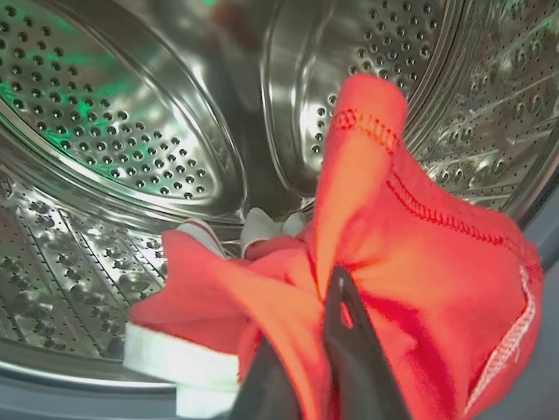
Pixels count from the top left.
Prompt: Is the surface at (296,31) less than 680 millimetres out from the lens?
Response: Yes

Prompt: For the log: distance between the surface at (296,31) and the surface at (299,93)? Don't use digits.
Response: Fifty-eight millimetres

Prompt: Camera-to-surface at (238,16) range? Don't use digits.
Response: Three hundred forty-four millimetres

